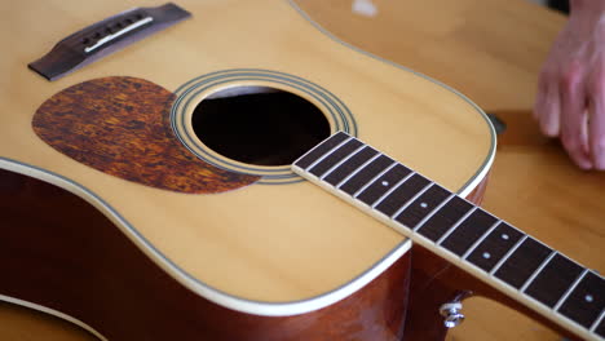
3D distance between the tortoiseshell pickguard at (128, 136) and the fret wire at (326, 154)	13.6 centimeters.
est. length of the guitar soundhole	10.4 centimeters.
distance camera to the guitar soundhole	78.6 centimeters.
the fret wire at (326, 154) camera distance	68.0 centimeters.
